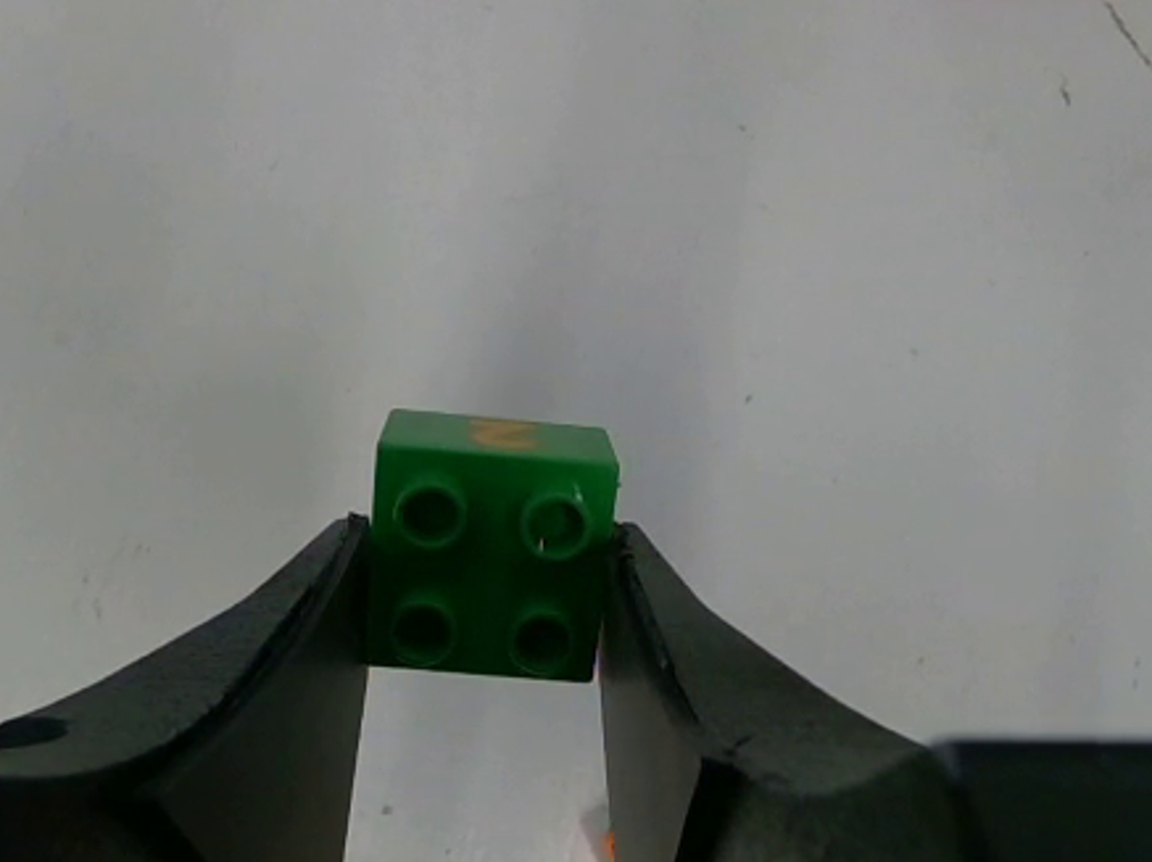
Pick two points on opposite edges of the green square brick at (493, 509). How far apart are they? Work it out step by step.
Physical span ≈ 3.5 cm
Endpoints: (479, 674), (502, 419)
Apparent span = √((502 − 479)² + (674 − 419)²) = 256 px
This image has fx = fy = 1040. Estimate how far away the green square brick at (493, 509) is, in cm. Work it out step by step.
Distance = focal length × physical span ÷ apparent span = 1040 × 3.5 ÷ 256 = 14.2 cm
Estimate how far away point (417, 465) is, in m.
0.132
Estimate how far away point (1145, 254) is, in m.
0.409
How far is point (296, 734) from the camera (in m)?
0.097
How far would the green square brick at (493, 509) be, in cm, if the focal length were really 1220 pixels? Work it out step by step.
Distance = focal length × physical span ÷ apparent span = 1220 × 3.5 ÷ 256 = 16.7 cm
